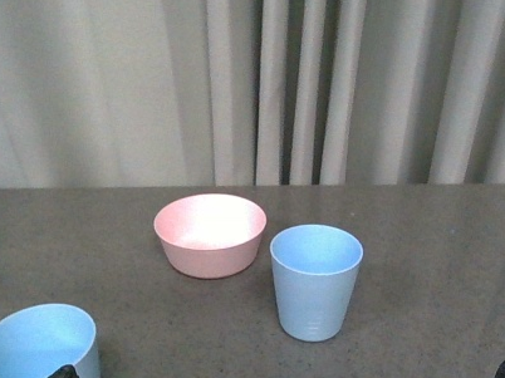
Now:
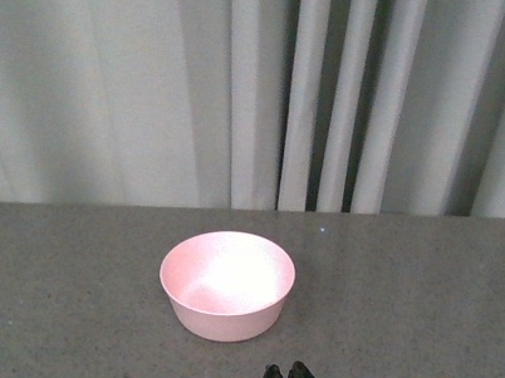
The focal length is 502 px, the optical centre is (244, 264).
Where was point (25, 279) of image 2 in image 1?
[39, 243]
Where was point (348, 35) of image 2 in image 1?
[305, 28]
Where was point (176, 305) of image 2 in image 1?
[168, 249]
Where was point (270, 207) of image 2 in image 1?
[249, 183]
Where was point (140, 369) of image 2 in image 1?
[139, 300]
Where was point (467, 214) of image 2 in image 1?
[424, 183]
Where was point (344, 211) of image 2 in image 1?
[314, 184]
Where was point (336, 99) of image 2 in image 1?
[299, 84]
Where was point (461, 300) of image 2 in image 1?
[411, 244]
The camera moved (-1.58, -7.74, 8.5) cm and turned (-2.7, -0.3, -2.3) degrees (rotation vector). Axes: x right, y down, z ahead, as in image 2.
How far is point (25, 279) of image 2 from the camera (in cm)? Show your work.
Match in image 1: (39, 243)
Lens distortion: small
With the camera's turn undone = (39, 243) rotated by (2.7, 0.3, 2.3) degrees = (43, 211)
Shift in y = 211 - 279 = -68 px
Pixels from centre = 211 - 264 = -53 px
Depth = (focal length × move down - pixels from centre × move ahead) / shift = (502 × (-7.74) - (-53) × 8.5) / (-68) = (-3885.48 - (-450.5)) / (-68) = -3434.98 / (-68) = 50.5 cm
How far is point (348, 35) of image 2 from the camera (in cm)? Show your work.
Match in image 1: (305, 28)
Lens distortion: small
With the camera's turn undone = (305, 28) rotated by (2.7, 0.3, 2.3) degrees = (319, 1)
Shift in y = 1 - 35 = -34 px
Pixels from centre = 1 - 264 = -263 px
Depth = (focal length × move down - pixels from centre × move ahead) / shift = (502 × (-7.74) - (-263) × 8.5) / (-34) = (-3885.48 - (-2235.5)) / (-34) = -1649.98 / (-34) = 48.5 cm
